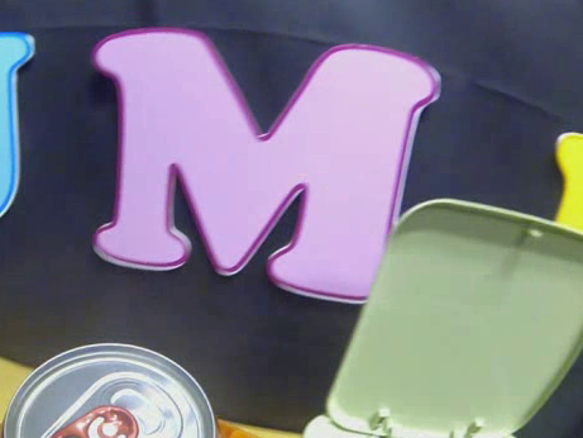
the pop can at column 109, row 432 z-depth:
7 cm.
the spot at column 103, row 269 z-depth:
46 cm.
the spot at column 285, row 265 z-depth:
45 cm.
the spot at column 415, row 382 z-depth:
26 cm.
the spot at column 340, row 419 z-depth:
26 cm.
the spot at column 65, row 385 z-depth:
8 cm.
